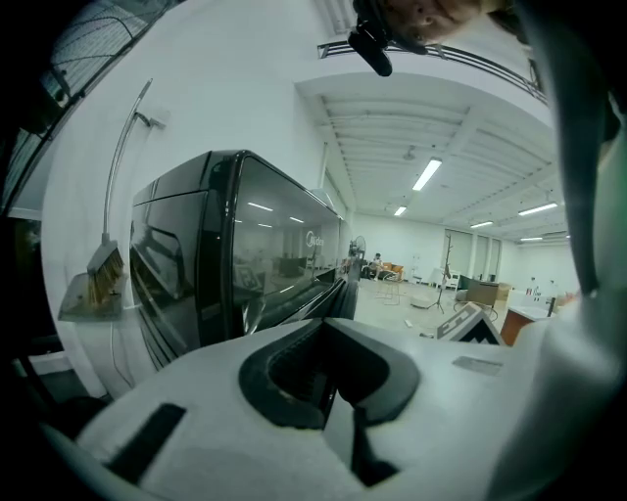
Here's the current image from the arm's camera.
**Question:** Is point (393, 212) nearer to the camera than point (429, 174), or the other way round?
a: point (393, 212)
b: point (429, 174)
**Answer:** b: point (429, 174)

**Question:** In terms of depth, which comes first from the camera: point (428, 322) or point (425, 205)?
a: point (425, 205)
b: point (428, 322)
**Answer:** b: point (428, 322)

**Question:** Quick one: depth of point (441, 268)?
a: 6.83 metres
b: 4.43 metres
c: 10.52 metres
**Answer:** b: 4.43 metres

